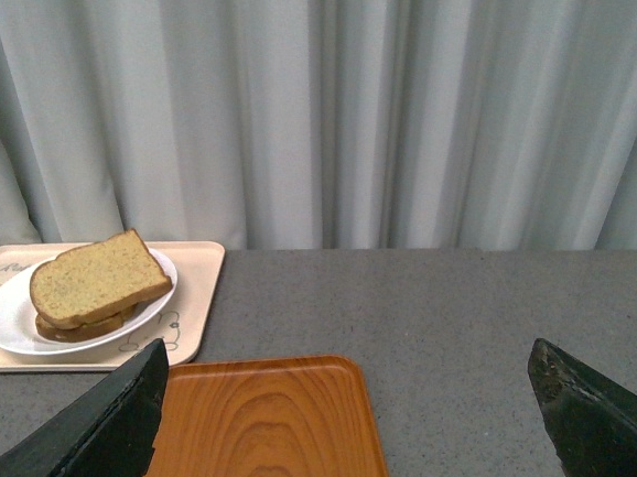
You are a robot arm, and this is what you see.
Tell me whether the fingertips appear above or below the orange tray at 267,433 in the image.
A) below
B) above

B)

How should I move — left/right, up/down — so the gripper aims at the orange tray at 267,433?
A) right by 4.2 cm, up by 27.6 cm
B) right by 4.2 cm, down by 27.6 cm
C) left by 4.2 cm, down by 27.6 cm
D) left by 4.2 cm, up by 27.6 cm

C)

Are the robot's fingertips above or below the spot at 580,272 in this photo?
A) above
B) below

B)

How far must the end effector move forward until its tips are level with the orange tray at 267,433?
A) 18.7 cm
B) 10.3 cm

A)

